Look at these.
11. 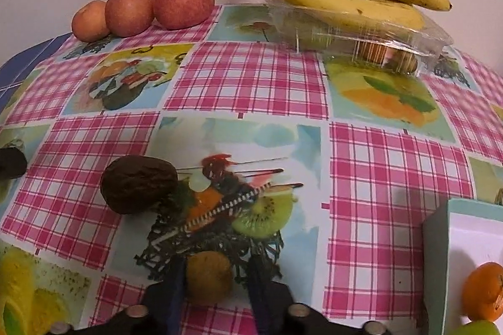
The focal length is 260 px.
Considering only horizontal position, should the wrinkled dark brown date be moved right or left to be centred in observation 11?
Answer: right
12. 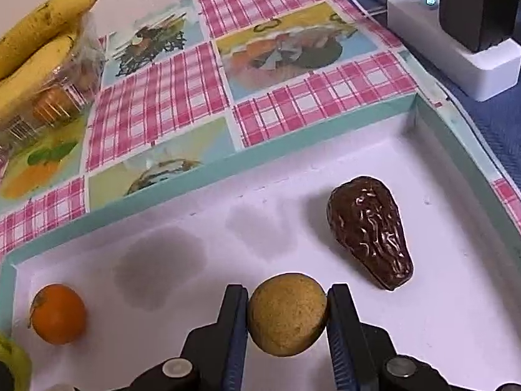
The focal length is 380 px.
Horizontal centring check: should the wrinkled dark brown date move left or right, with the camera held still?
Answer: left
